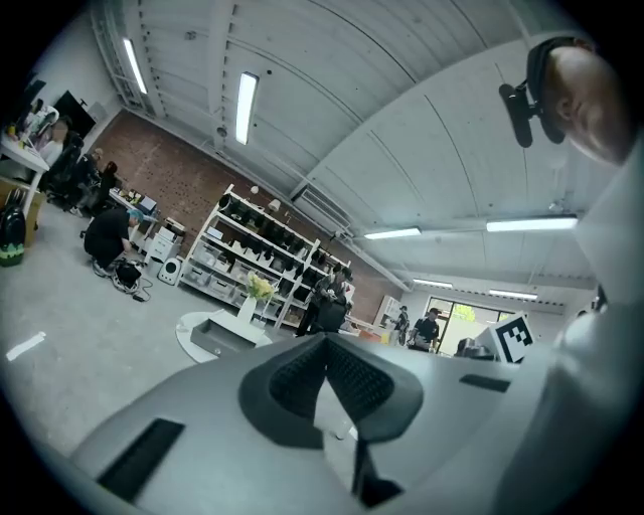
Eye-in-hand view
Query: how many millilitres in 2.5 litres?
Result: 2,500 ml
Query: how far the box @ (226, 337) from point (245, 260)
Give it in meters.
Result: around 2.44 m
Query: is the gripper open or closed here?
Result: The gripper looks closed, with its fingertips meeting.
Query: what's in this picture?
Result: It's a tilted fisheye view past a gripper into a workshop-style room with a brick wall, white shelving, a vase of yellow flowers and several people working or standing around.
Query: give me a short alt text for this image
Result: Wide-angle gripper view of a busy workspace with white shelves and a brick wall.
